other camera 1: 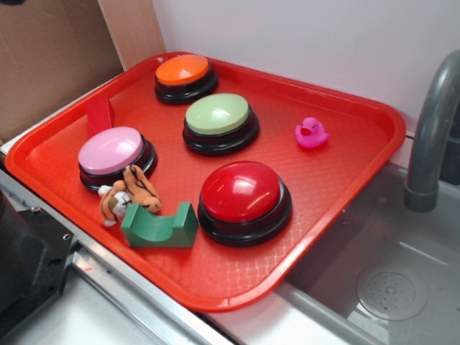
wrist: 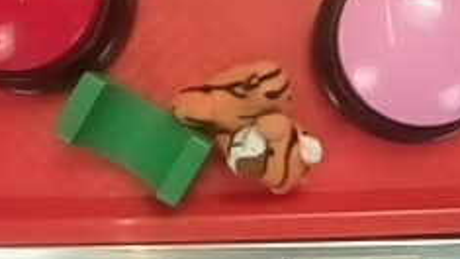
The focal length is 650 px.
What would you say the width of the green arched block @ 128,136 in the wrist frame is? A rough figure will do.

The real width of the green arched block @ 128,136 in the wrist frame is roughly 3 cm.

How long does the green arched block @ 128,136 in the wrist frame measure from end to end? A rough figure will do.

At its longest, the green arched block @ 128,136 in the wrist frame measures roughly 6 cm.

